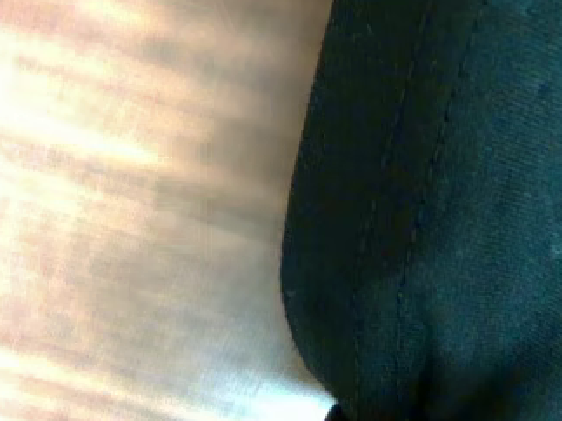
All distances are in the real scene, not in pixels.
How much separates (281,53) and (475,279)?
45mm

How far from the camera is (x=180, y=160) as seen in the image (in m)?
0.097

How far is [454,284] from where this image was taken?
0.265ft

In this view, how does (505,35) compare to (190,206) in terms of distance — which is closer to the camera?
(505,35)

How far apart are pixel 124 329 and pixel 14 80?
0.149ft

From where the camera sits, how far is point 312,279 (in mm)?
87

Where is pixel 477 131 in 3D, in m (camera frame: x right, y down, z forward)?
(0.028, -0.011, 0.077)

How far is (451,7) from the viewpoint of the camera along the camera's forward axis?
0.074 m

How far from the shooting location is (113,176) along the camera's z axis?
101 millimetres

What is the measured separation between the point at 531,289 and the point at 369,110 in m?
0.035

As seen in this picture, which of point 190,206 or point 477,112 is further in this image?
point 190,206

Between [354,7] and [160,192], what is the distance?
1.72 inches

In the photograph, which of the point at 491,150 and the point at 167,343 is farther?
the point at 167,343

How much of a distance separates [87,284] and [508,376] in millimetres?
74

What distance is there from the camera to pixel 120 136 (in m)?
0.099

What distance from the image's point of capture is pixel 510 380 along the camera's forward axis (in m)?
0.082

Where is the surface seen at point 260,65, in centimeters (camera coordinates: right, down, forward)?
(-0.3, -2.2, 8.9)

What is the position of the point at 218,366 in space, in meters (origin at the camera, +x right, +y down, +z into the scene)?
(-0.011, 0.028, 0.103)

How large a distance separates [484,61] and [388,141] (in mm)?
17

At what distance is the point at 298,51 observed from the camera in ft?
0.285

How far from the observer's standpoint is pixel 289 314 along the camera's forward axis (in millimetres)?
94
